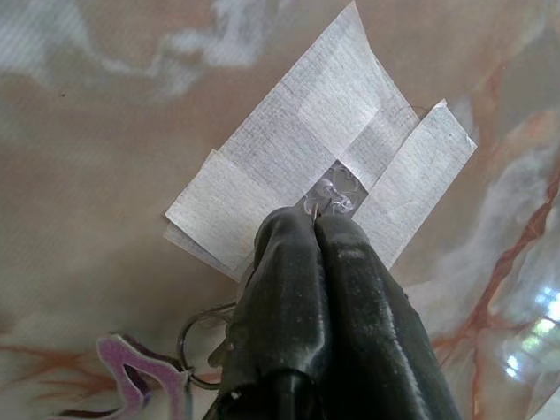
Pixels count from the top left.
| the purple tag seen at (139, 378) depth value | 11.7 centimeters |
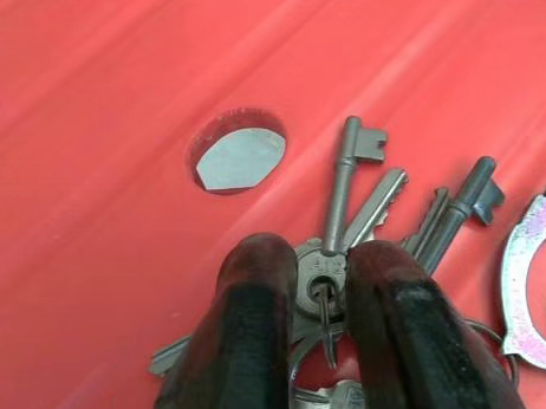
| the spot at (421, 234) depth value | 12.2 centimeters |
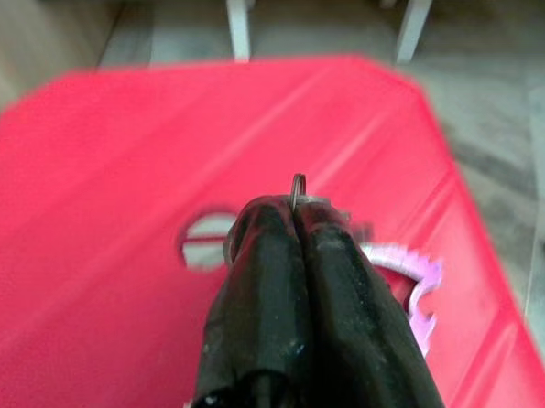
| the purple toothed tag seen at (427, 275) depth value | 15.7 centimeters |
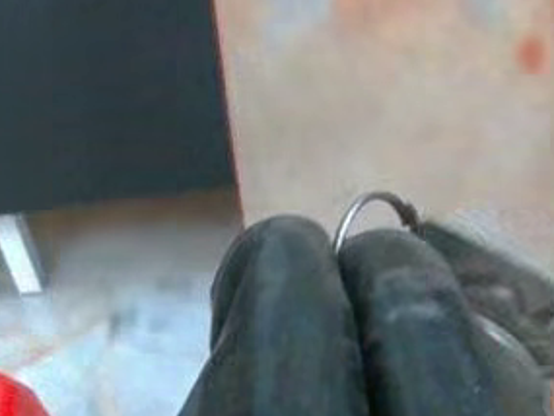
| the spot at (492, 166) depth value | 27.8 centimeters |
